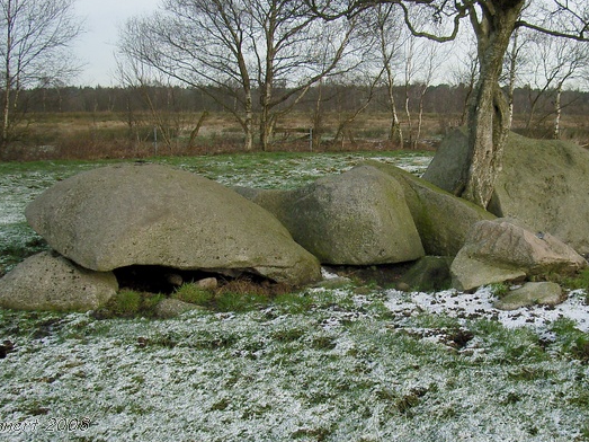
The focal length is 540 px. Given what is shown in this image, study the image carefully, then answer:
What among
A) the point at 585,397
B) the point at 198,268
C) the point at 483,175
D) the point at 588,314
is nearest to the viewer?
the point at 585,397

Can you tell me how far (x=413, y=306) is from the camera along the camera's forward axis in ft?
18.8

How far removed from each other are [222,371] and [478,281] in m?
3.10

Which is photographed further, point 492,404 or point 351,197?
point 351,197

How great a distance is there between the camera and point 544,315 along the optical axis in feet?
16.8

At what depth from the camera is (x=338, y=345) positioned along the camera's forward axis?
4.87 meters

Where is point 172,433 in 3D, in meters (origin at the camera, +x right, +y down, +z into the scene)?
(-0.80, 1.40, 3.71)

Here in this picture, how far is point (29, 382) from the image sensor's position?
4438 millimetres

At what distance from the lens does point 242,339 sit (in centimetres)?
509

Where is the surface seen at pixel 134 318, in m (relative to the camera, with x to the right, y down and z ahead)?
(-1.63, 0.99, 5.71)

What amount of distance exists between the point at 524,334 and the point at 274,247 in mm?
3096

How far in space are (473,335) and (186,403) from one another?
258cm

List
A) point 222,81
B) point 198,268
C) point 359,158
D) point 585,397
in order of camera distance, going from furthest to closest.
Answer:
point 222,81
point 359,158
point 198,268
point 585,397

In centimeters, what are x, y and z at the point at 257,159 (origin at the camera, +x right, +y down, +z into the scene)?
(-140, -236, 2056)

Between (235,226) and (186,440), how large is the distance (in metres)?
3.26

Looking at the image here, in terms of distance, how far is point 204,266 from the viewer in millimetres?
6327

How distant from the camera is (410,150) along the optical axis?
25.8 meters

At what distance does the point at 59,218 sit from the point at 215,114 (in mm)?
34160

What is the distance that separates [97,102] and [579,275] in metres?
36.2

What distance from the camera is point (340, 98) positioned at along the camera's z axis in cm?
3076

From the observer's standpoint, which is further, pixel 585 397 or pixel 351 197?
pixel 351 197

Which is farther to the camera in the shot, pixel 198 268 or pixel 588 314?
pixel 198 268

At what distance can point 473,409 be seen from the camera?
12.2ft
